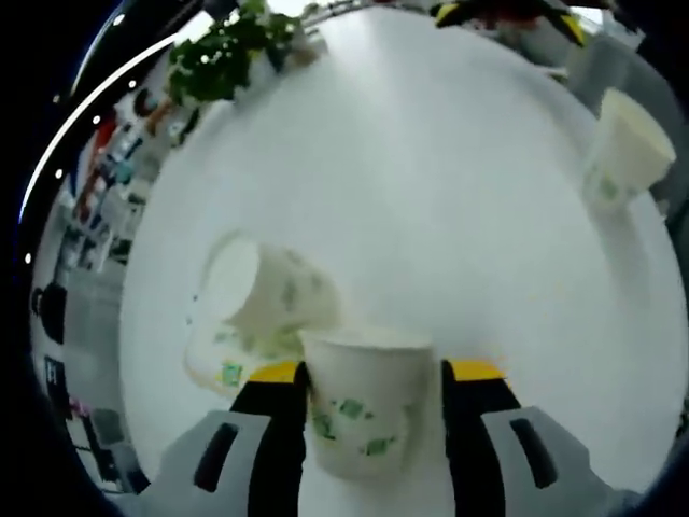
What's the camera's distance to the round white table seen at (452, 217)? Write numbers in words.
Seventeen centimetres

Is the spot at pixel (515, 100) less than 9 centimetres from the camera? True or false?
False

What's the depth of the spot at pixel (545, 388) in this frame? Write numbers in words.
Eleven centimetres

What's the z-distance of the spot at pixel (534, 211) from the camera? Write numbers in words.
Fifteen centimetres

distance from camera to the spot at pixel (268, 260)? Write numbers in words.
Eleven centimetres

